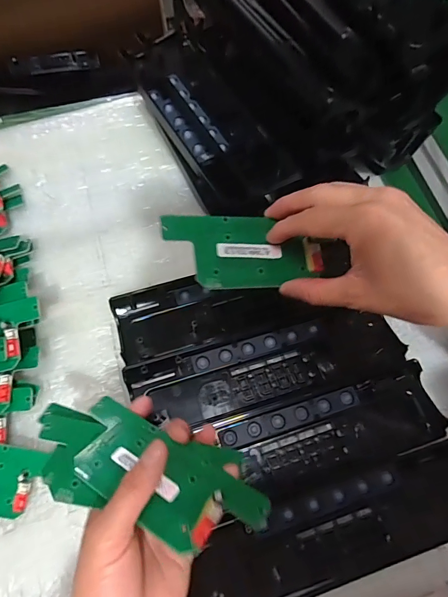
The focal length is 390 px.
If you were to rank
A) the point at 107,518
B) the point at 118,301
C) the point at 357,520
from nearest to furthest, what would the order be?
the point at 107,518, the point at 357,520, the point at 118,301

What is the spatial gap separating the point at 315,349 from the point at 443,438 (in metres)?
0.130

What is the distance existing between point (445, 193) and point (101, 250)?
0.394m

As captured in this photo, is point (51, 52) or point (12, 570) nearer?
point (12, 570)

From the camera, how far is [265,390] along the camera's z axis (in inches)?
13.60

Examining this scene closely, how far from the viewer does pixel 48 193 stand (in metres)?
0.428

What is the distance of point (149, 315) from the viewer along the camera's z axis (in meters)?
0.368

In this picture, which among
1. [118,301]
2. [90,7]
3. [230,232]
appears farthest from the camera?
[90,7]

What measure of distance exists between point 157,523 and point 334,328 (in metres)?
0.227

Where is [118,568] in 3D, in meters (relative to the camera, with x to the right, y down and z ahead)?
(-0.056, 0.143, 0.204)

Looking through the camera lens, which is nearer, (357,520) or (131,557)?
(131,557)

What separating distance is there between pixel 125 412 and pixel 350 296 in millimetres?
174

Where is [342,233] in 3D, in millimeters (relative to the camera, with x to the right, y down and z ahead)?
(70, -38, 227)

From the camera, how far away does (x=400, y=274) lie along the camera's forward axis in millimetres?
221

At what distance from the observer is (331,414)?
33.9cm

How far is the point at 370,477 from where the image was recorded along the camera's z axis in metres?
0.323

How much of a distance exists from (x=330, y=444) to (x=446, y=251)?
19.3cm

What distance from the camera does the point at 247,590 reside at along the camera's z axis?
0.956 feet

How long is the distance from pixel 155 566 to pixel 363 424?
0.663 ft

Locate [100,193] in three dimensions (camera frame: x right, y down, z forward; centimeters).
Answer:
(-13.7, -11.8, 43.0)

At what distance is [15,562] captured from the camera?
0.297 metres

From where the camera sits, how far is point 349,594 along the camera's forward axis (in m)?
0.292

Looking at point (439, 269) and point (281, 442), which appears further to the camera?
point (281, 442)
